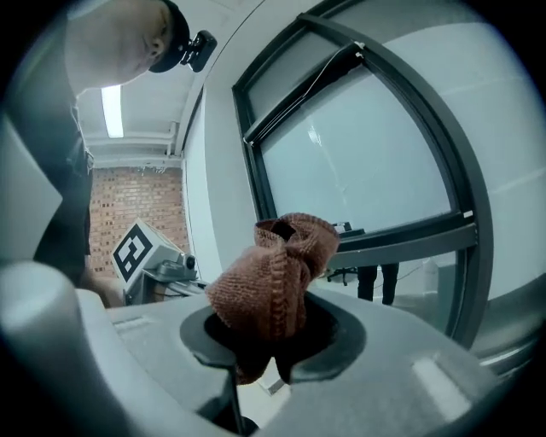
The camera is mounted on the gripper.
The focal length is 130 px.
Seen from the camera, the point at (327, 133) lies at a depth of 529 millimetres.
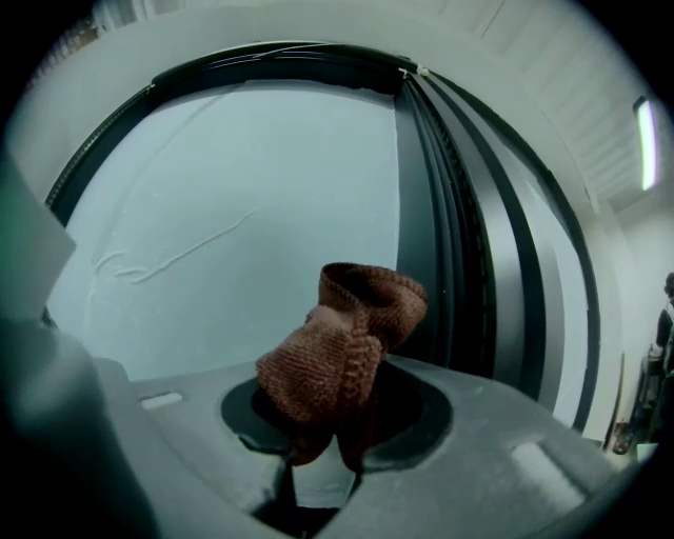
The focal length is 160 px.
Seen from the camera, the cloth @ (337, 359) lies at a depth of 59 millimetres.
